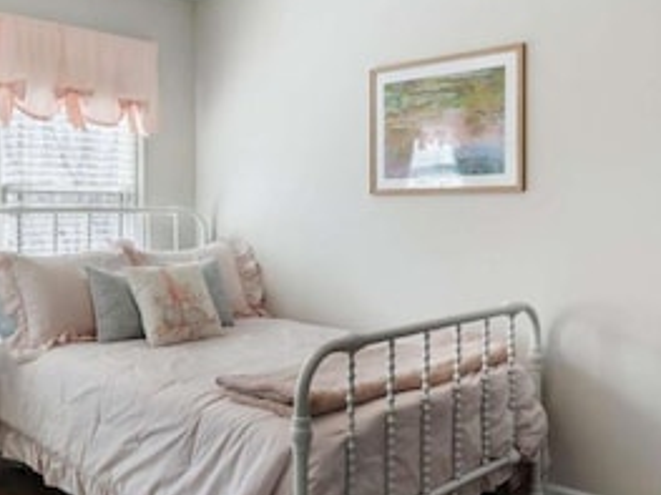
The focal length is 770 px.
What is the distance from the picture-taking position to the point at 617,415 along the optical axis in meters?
3.10

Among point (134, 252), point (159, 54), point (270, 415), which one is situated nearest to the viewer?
point (270, 415)

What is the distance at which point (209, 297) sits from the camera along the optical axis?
136 inches

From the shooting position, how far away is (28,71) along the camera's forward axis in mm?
3671

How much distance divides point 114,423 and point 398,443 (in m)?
0.97

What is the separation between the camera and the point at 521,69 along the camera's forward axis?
10.7 ft

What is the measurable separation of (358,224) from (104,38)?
1.69m

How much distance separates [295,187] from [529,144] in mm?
1309

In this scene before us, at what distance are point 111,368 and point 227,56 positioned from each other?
7.44 feet

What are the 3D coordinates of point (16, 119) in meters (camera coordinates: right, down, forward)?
(-1.62, -0.66, 3.76)

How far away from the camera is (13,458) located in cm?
315

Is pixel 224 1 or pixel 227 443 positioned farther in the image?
pixel 224 1

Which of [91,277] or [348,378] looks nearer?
[348,378]

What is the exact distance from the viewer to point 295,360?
2.98 metres

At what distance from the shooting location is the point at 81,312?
129 inches

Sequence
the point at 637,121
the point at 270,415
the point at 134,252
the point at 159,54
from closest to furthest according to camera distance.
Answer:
the point at 270,415 < the point at 637,121 < the point at 134,252 < the point at 159,54

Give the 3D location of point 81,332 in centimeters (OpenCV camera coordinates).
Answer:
(-109, 37, 326)

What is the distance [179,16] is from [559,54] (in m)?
2.35

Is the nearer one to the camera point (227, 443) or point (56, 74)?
point (227, 443)

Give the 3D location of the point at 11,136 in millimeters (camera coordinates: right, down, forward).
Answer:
(-1635, -565, 3741)

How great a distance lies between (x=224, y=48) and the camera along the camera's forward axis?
4.44m

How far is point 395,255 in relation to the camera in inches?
146

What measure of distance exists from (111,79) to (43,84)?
0.41m
